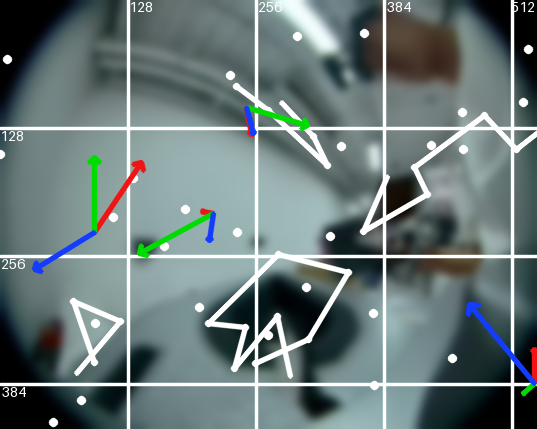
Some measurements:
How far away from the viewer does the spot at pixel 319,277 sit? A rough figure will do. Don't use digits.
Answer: One hundred sixty-one centimetres
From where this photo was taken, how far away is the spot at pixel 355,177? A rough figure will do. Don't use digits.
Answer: Three hundred thirty-five centimetres
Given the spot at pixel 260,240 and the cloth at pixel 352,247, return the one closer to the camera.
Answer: The cloth at pixel 352,247
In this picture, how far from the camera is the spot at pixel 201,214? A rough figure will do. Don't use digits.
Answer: One hundred ten centimetres
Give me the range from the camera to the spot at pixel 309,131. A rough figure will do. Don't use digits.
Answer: One hundred sixty-four centimetres
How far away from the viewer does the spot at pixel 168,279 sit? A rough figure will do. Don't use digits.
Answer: Eighty-one centimetres
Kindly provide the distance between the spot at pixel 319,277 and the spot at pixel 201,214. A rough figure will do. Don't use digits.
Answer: One hundred sixty-nine centimetres
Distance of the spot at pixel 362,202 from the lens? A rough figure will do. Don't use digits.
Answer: Four hundred forty-one centimetres
